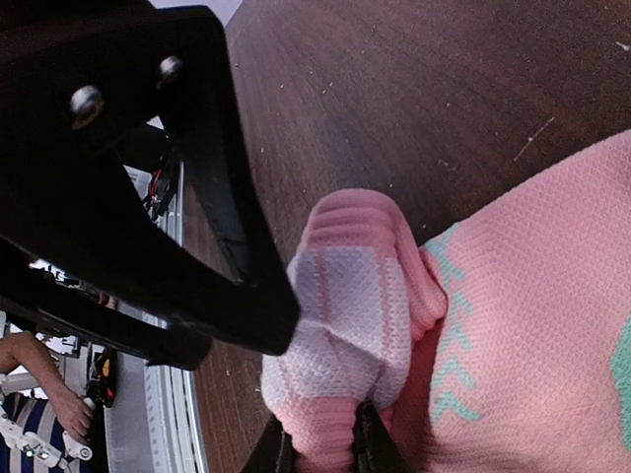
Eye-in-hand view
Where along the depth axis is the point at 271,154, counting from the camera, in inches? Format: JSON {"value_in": 7.6}
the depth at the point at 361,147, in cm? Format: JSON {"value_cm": 13.6}
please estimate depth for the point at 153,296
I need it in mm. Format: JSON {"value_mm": 47}
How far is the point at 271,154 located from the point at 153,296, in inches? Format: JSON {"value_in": 6.2}
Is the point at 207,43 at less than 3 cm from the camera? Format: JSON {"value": false}
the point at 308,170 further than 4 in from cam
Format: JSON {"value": true}
